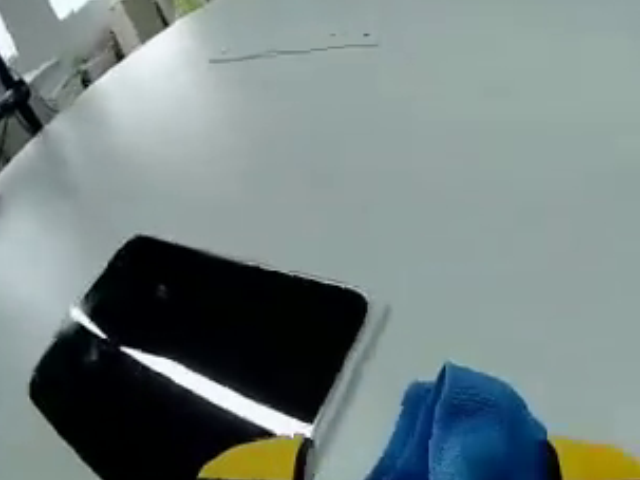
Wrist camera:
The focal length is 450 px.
Prompt: For this image, determine the depth of the surface at (167,64). Answer in cm.
Response: 73.1

Prompt: For this image, determine the depth of the surface at (256,390). Answer in cm.
Response: 20.7

Prompt: How far back from the lens is the surface at (402,301)? Answer in cm.
Response: 22.1

Prompt: Please estimate how far the surface at (313,83) lies from the surface at (567,252). Answer in cm.
Response: 32.3

Prompt: From the camera, how far is the surface at (567,252)? Answer in cm.
Response: 20.5

Prompt: the depth at the surface at (129,41)? Answer in cm.
Response: 443.7

Prompt: From the camera's point of view, is the surface at (313,83) or the surface at (222,170) farther away?
Response: surface at (313,83)

Prompt: What's the 3D distance the surface at (402,301) to the surface at (167,64)? Answer in cm.
Response: 69.7

